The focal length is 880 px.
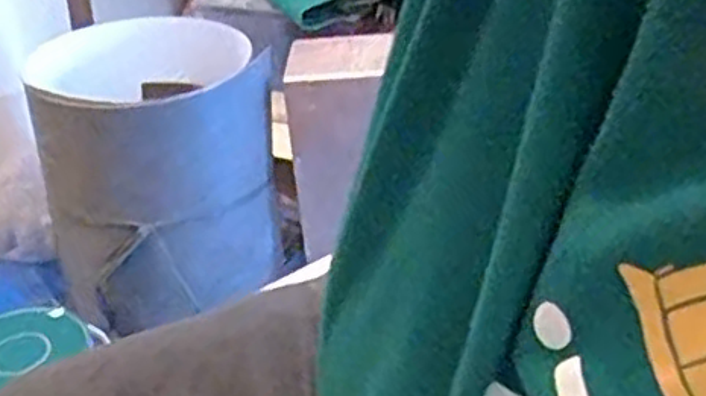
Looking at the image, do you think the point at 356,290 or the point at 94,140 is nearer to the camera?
the point at 356,290

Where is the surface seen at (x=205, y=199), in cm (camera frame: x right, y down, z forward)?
(-21.4, 0.2, 127.1)

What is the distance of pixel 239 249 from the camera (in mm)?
1366

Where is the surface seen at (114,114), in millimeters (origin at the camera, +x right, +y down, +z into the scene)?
(-323, -113, 1183)

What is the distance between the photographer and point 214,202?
1283mm

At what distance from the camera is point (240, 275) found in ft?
4.56

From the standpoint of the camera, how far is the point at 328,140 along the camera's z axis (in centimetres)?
129.6

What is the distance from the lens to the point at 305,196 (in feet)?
4.45

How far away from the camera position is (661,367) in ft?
0.67

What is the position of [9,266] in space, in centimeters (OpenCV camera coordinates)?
(-58.9, 11.7, 149.3)

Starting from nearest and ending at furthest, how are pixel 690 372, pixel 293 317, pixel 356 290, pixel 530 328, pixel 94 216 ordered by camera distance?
pixel 690 372 < pixel 530 328 < pixel 356 290 < pixel 293 317 < pixel 94 216

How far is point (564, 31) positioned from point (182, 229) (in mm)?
1079

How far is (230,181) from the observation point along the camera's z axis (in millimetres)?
1293

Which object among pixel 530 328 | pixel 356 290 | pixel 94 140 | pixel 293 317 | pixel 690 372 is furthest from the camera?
pixel 94 140

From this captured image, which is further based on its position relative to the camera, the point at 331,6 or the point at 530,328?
the point at 331,6

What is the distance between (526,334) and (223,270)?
3.742 feet

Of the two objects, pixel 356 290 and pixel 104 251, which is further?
pixel 104 251

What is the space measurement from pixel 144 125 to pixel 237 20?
1.803ft

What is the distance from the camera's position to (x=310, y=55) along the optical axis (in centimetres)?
133.9

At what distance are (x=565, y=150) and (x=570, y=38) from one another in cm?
2.9

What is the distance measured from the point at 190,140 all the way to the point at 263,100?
0.13 m

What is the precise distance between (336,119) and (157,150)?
26.3 centimetres

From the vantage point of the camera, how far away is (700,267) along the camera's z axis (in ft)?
0.64
